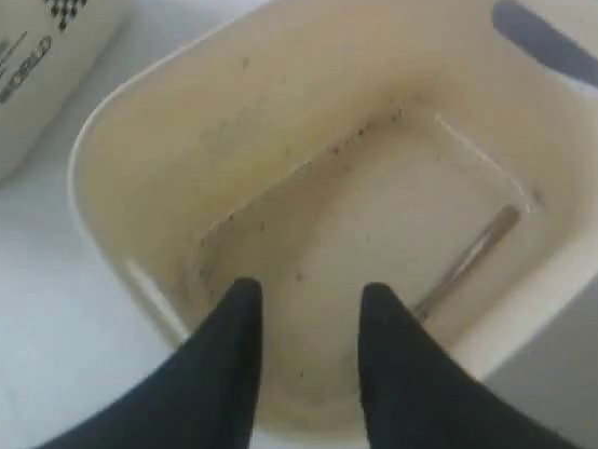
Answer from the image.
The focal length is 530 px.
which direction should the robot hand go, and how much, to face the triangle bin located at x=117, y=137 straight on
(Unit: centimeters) Getting the TCP in line with the triangle bin located at x=117, y=137 takes 8.8 centimetres left and 1.1 centimetres up.
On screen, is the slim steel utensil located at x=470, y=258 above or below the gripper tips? In the picture, the slim steel utensil located at x=470, y=258 is above the gripper tips.
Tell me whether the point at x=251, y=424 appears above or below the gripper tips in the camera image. In the camera image, the point at x=251, y=424 is below the gripper tips.
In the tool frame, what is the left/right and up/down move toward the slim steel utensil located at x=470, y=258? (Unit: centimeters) To center the slim steel utensil located at x=470, y=258 on the tool axis, the gripper moves 10.0 centimetres right and 8.8 centimetres down.
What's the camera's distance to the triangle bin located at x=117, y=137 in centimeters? Judging by eye, the triangle bin located at x=117, y=137 is 23.8 centimetres from the camera.
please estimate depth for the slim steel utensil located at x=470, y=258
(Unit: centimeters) Measured from the camera, the slim steel utensil located at x=470, y=258 is 34.3 centimetres away.
